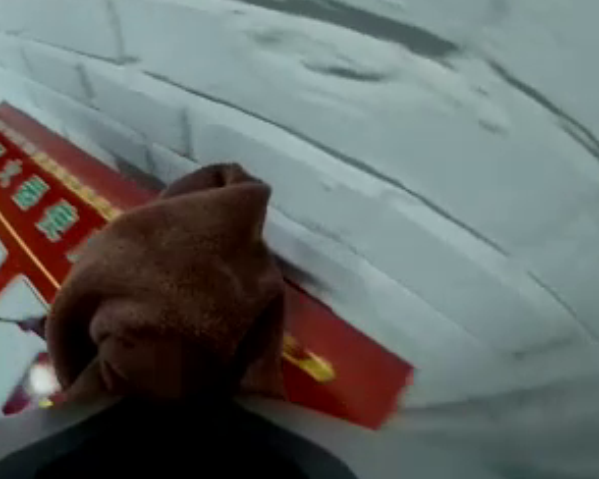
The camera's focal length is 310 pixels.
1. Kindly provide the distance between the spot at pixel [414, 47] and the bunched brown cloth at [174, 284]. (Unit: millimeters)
About 106mm.
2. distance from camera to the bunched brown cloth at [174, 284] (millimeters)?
Looks like 87mm.
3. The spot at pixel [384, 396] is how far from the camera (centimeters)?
Depth: 10.9cm.
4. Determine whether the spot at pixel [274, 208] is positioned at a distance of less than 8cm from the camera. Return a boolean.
False
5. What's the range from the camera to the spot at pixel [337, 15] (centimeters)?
9.5cm, roughly.
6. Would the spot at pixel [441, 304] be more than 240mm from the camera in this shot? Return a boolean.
False
